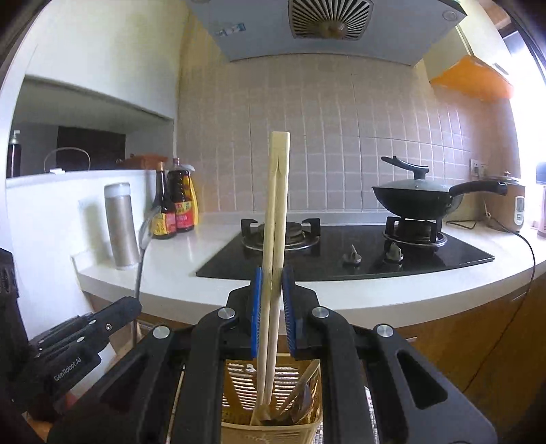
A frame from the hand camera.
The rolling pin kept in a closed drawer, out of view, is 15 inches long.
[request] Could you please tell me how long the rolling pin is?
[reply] 15 inches
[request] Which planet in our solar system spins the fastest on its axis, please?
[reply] Jupiter spins the fastest, turning once in about ten hours.
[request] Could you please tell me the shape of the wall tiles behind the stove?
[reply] The wall tiles are rectangular, nearly square.
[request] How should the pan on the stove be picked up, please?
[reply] By its handle, keeping it level.
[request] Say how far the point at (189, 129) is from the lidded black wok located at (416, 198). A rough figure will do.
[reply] 0.91 meters
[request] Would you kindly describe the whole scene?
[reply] This is a kitchen with a pale counter and a black two-burner stove, where a lidded wok sits on the right burner. Pale sticks stand upright in a holder at the front, and dark bottles stand to the left of the stove. A range hood hangs above, and black gripper fingers reach in from the bottom of the view.
